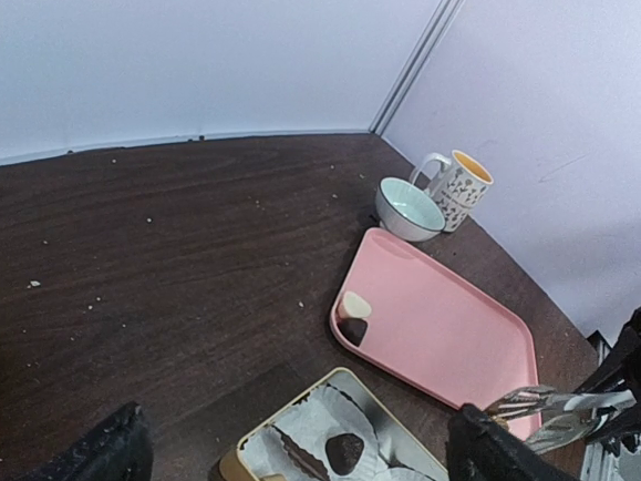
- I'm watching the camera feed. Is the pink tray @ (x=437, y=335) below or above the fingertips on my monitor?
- Above
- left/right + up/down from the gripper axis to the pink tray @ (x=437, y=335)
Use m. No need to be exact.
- Right 0.16 m; down 0.19 m
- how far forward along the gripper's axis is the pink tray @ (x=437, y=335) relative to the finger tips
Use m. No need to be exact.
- 0.27 m
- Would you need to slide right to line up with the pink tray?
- Yes
